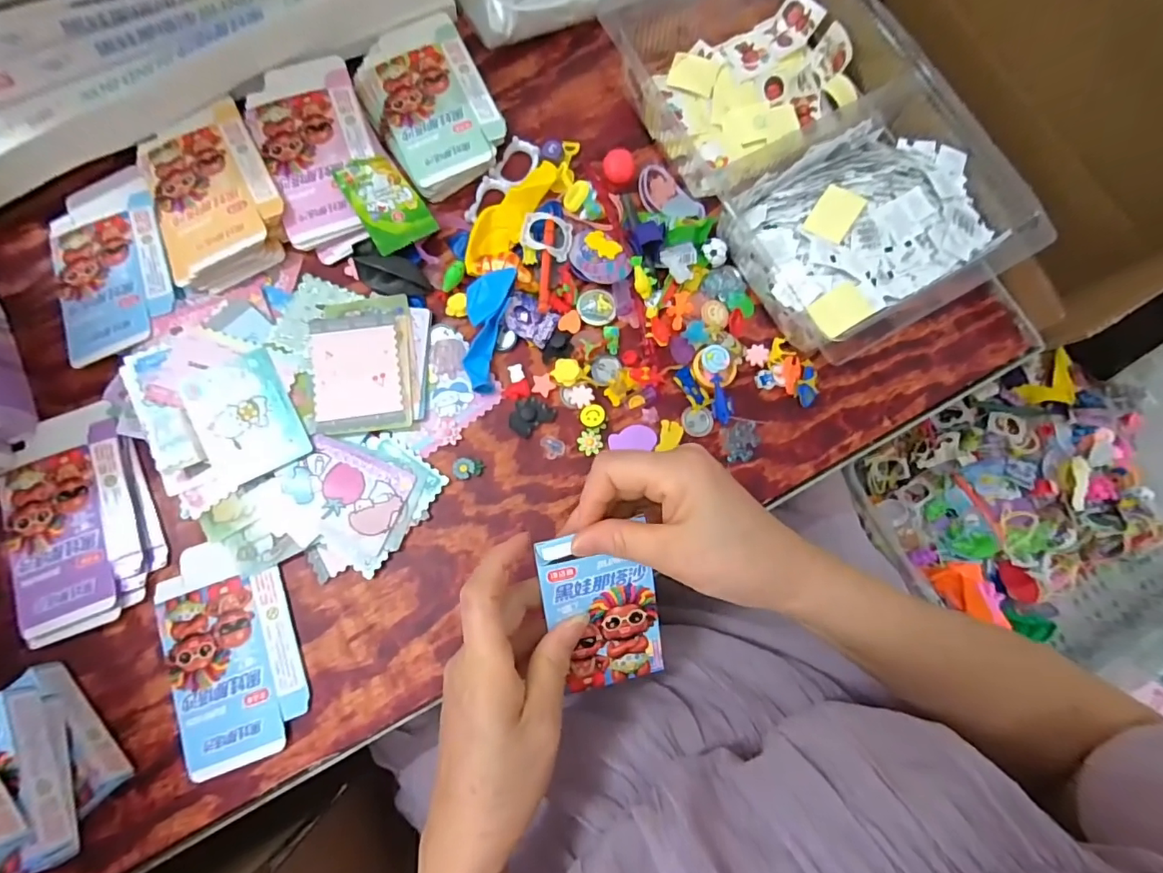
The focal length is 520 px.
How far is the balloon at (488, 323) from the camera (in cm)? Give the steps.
Opposite edges: (504, 268), (479, 392)
True size ≈ 9.6 cm
Size in the image = √((504 - 479)² + (392 - 268)²) = 126 px
Depth = focal length × true size / size in the image = 520 × 9.6 / 126 = 39.6 cm
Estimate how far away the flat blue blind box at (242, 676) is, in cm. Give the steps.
Opposite edges: (208, 543), (254, 763)
True size ≈ 15.3 cm
Size in the image = √((254 - 208)² + (763 - 543)²) = 225 px
Depth = focal length × true size / size in the image = 520 × 15.3 / 225 = 35.4 cm
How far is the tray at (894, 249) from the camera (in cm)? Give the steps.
Opposite edges: (757, 295), (997, 148)
True size ≈ 22.0 cm
Size in the image = √((997 - 757)² + (295 - 148)²) = 281 px
Depth = focal length × true size / size in the image = 520 × 22.0 / 281 = 40.7 cm
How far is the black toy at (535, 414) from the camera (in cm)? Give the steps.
Opposite edges: (509, 427), (547, 403)
True size ≈ 3.4 cm
Size in the image = √((547 - 509)² + (427 - 403)²) = 45 px
Depth = focal length × true size / size in the image = 520 × 3.4 / 45 = 39.3 cm
